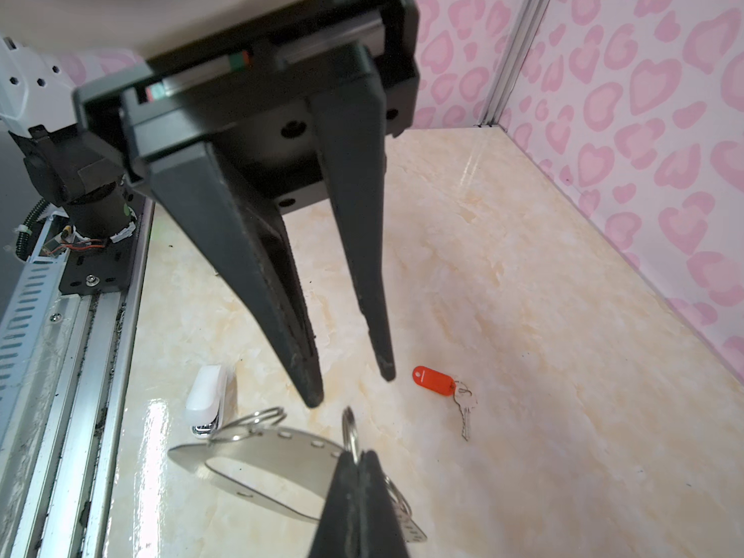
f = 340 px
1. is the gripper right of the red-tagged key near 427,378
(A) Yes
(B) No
B
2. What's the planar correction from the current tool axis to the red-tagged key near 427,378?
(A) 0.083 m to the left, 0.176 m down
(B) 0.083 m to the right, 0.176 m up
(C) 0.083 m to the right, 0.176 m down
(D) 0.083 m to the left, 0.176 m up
C
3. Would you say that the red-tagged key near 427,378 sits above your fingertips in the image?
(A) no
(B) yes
B
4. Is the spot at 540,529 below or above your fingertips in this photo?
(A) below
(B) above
A
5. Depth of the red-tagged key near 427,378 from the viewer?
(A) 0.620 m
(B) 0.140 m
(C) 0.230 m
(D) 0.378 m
D
